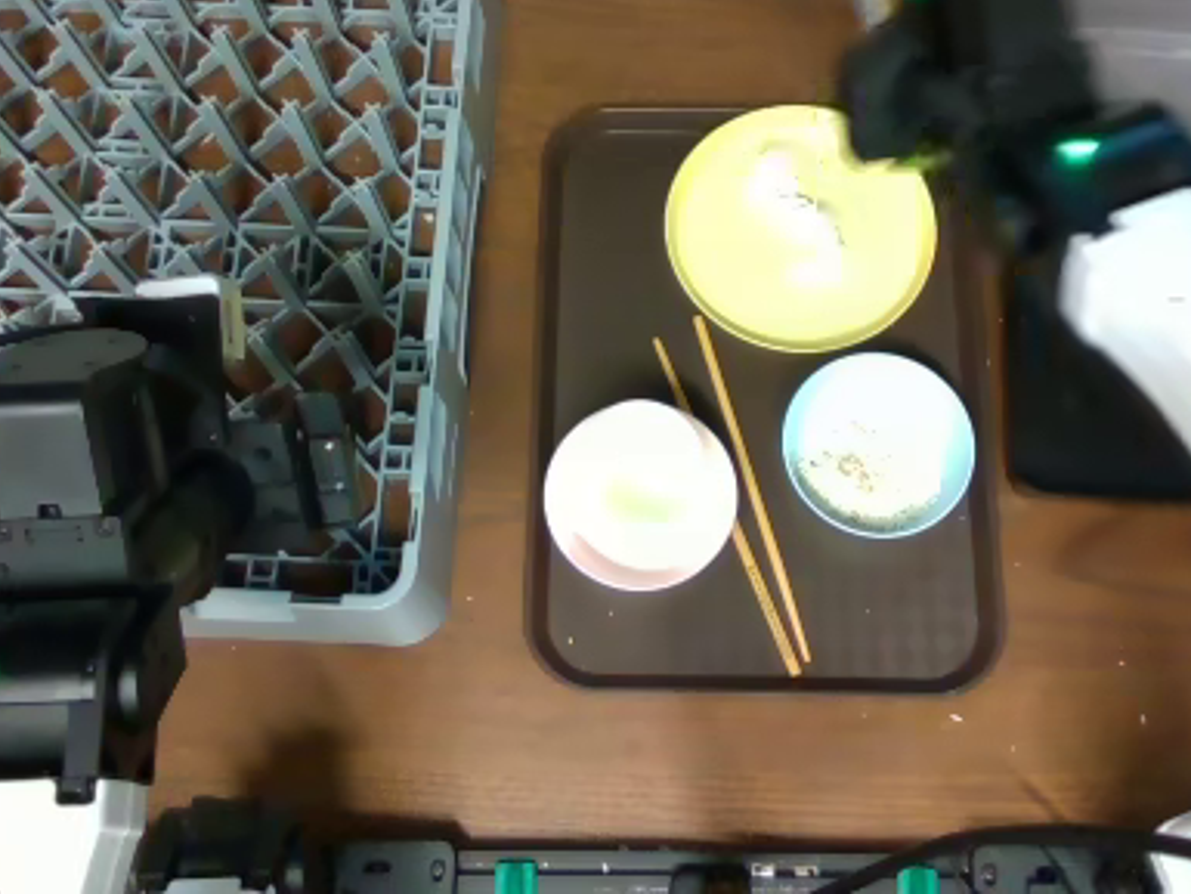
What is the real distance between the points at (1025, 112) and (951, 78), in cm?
7.2
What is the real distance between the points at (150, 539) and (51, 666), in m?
0.090
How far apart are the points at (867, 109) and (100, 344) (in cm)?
38.7
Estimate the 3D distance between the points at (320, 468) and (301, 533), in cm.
3.1
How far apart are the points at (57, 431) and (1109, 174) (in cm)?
40.3
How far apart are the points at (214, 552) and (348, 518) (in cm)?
7.7
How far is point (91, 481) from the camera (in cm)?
51.2
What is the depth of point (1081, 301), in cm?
56.2
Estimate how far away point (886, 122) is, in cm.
72.1
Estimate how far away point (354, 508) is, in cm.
66.3
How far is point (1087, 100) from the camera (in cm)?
59.7
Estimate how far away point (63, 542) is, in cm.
52.0
